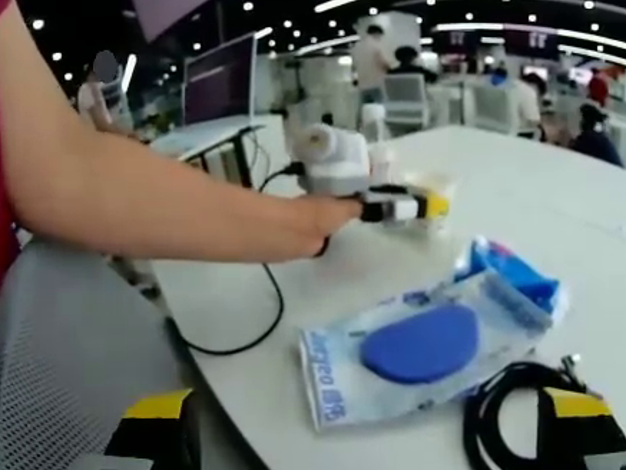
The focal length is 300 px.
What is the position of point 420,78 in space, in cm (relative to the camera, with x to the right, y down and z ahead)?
(92.0, -147.4, 240.8)

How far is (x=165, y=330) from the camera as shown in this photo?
32.4 centimetres

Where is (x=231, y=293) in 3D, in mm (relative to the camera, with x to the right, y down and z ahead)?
(-105, 71, 370)

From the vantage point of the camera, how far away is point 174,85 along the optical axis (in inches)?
156.24

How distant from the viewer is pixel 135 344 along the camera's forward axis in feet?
0.840

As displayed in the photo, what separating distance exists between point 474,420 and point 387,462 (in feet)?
0.233

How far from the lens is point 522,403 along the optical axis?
0.554 ft

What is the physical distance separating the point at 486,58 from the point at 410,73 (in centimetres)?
118.9

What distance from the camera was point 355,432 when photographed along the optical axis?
0.190m

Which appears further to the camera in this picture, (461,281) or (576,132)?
(576,132)

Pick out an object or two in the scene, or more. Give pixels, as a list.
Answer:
- black cable (507, 420)

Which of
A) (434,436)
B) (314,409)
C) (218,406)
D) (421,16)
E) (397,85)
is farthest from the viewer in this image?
(421,16)

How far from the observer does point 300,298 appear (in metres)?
0.339

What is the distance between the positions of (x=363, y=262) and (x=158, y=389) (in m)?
0.278

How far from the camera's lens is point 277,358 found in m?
0.268

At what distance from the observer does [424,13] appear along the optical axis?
4.062 meters

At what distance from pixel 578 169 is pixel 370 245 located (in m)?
0.701

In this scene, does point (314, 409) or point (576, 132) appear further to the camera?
point (576, 132)
